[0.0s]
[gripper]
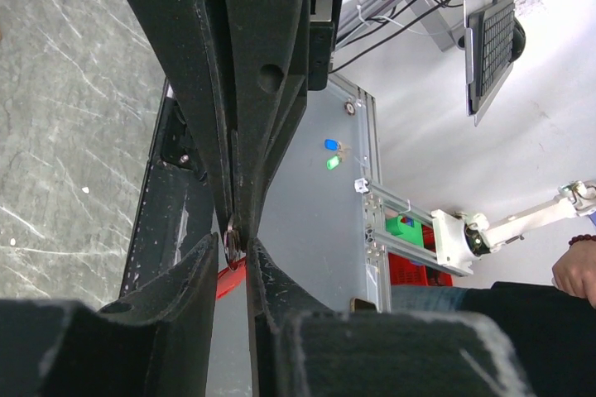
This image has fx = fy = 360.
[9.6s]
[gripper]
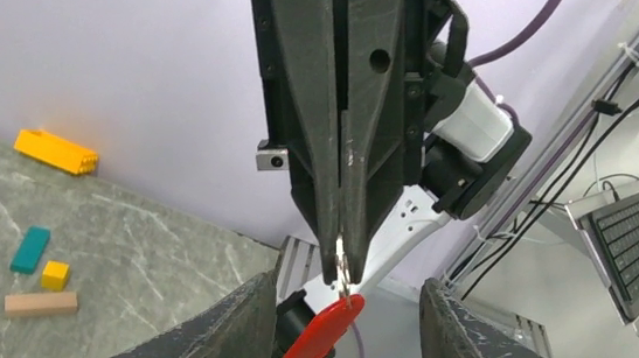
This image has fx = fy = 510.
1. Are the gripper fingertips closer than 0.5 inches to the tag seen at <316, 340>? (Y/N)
N
